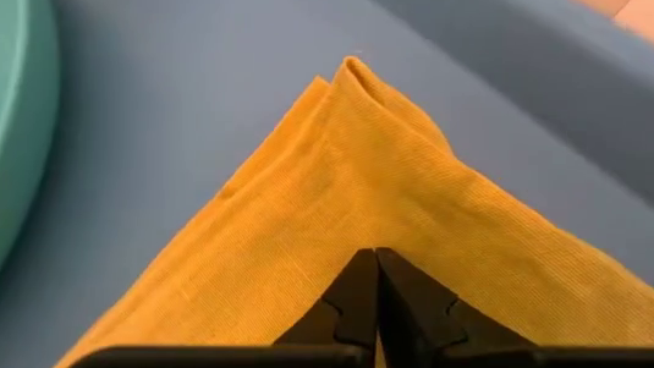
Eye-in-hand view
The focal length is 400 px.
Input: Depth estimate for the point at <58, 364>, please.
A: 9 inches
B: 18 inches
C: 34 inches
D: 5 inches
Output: D: 5 inches
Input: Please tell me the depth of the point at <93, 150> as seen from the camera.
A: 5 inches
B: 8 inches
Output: A: 5 inches
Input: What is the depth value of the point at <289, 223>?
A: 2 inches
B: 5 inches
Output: B: 5 inches
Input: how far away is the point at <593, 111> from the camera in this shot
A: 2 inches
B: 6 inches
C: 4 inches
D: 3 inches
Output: C: 4 inches
